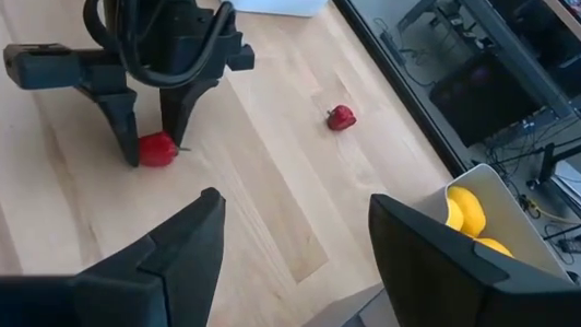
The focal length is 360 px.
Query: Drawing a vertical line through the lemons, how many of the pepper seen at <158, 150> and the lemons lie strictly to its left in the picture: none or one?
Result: one
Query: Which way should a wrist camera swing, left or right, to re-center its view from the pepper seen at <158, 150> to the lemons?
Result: right
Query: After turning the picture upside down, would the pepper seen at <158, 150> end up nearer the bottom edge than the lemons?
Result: yes
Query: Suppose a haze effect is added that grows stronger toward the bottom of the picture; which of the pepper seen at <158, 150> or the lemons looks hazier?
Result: the lemons
